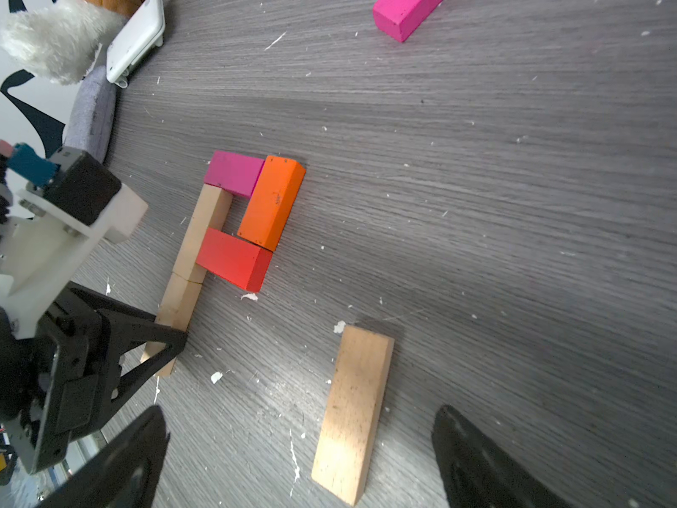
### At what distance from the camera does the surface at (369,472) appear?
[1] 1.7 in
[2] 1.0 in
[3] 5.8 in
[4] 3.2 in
[3]

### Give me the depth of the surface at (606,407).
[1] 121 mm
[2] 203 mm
[1]

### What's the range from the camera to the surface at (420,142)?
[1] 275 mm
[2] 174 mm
[2]

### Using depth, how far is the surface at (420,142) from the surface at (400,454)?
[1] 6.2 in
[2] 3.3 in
[1]

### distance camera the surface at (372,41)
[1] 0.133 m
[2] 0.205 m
[2]

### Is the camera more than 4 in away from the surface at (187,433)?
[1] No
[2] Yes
[2]

